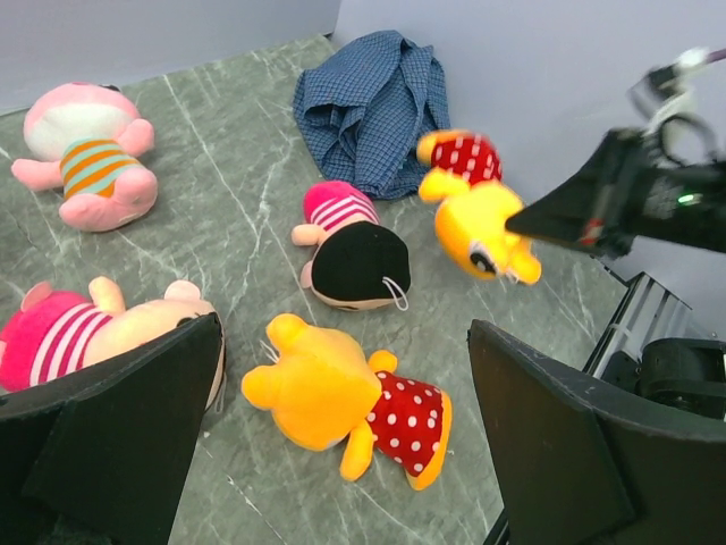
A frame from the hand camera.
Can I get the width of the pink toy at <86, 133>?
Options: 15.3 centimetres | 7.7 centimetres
15.3 centimetres
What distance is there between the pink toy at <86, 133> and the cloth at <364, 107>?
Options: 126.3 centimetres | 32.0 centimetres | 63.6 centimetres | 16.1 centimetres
32.0 centimetres
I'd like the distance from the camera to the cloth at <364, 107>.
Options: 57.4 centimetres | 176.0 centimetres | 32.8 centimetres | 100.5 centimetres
57.4 centimetres
